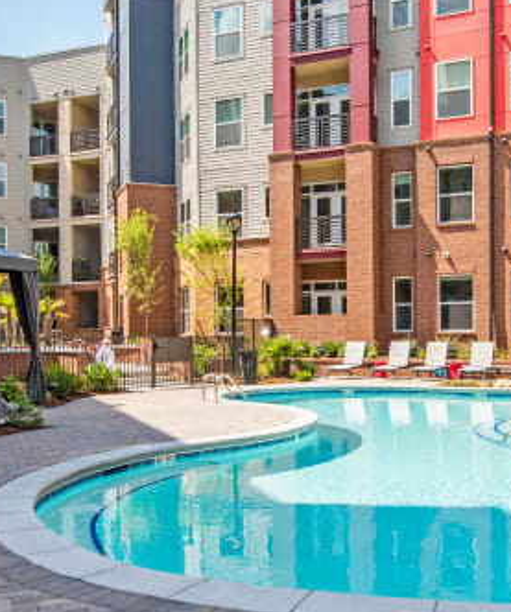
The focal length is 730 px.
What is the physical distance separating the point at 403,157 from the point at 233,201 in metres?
6.38

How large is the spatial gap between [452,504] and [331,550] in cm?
198

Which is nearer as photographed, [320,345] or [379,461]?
[379,461]

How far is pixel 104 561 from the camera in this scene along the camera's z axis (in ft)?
16.3

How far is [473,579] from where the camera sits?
18.2 feet

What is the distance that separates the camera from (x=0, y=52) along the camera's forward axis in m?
36.6

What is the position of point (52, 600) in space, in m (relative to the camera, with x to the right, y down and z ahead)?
(-1.16, 1.70, 4.31)

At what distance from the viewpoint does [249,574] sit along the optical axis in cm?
591

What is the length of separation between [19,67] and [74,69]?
2.81 meters

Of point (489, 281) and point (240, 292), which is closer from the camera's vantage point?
point (489, 281)

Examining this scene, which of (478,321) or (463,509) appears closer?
(463,509)

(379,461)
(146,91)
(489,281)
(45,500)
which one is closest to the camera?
(45,500)

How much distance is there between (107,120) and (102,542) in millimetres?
29419

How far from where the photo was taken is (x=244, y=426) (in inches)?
455

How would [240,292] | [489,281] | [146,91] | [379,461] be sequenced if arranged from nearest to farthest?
[379,461] → [489,281] → [240,292] → [146,91]

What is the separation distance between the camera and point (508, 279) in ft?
67.4

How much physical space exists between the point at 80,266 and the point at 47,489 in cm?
2959

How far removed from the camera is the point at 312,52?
2305 centimetres

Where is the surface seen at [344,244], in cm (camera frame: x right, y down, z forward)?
(286, -198, 2311)

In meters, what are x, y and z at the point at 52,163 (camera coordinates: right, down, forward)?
(-9.86, -7.01, 36.68)

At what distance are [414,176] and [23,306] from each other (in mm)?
12670

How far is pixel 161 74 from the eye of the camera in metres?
29.7

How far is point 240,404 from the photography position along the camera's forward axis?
14953mm
